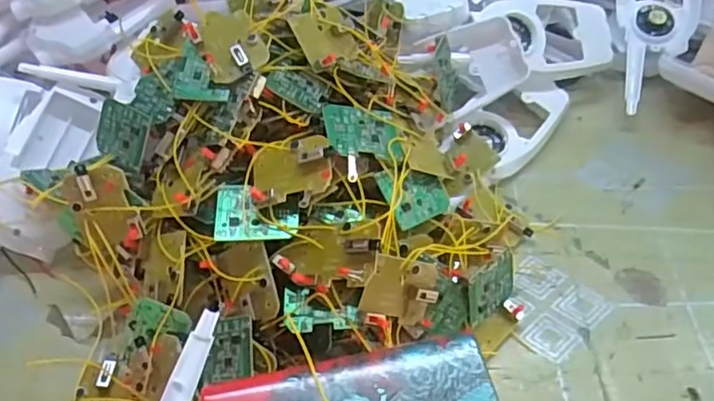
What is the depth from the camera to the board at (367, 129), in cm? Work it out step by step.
Opposite edges: (324, 126), (398, 133)
Actual size across the view ≈ 4.0 cm
Size in pixels = √((398 - 324)² + (133 - 126)²) = 74 px
Focal length ≈ 610 px
Distance from the camera = focal length · actual size / size in pixels = 610 · 4.0 / 74 = 33.0 cm
